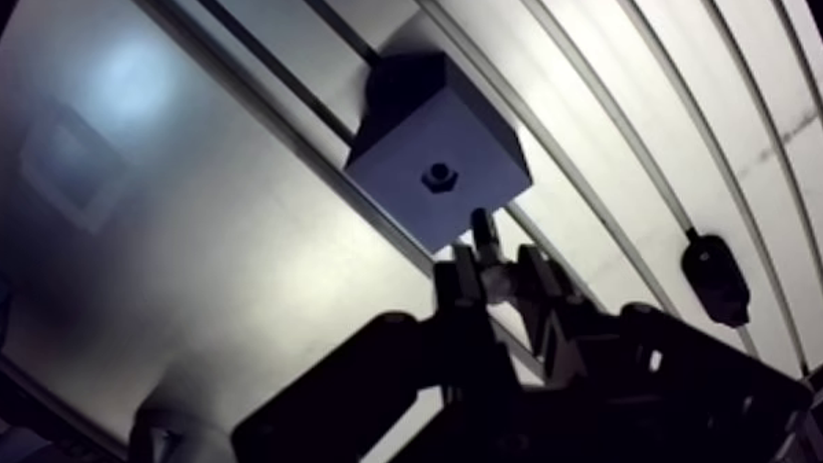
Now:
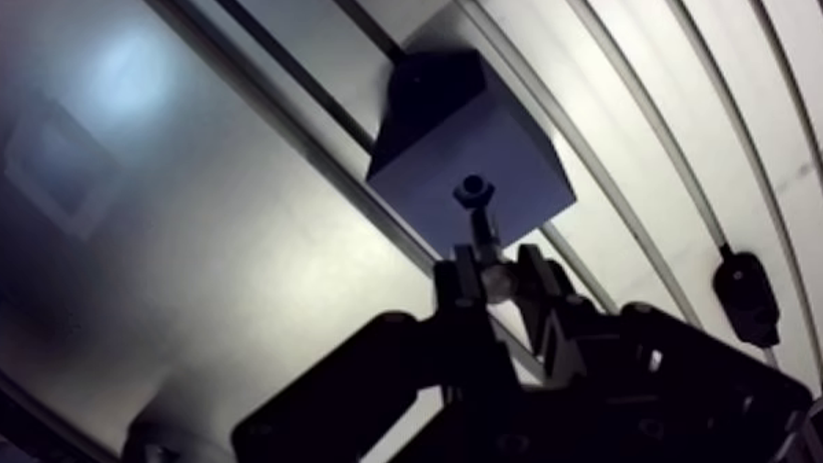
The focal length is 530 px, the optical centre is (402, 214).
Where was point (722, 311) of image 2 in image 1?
[692, 292]
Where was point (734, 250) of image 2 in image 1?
[700, 233]
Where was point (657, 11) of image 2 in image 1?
[610, 11]
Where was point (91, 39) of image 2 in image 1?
[99, 48]
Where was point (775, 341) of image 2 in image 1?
[746, 320]
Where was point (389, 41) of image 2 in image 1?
[366, 47]
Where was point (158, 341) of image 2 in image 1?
[163, 327]
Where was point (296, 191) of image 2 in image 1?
[285, 183]
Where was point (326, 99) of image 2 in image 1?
[311, 99]
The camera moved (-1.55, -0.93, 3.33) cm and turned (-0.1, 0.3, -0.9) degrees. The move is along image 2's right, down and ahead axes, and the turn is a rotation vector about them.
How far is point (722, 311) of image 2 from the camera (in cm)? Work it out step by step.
In image 1: (692, 292)
Lens distortion: too large to triangulate
Depth ≈ 37.0 cm
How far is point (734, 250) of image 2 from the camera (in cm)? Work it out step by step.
In image 1: (700, 233)
Lens distortion: too large to triangulate
Depth ≈ 33.9 cm
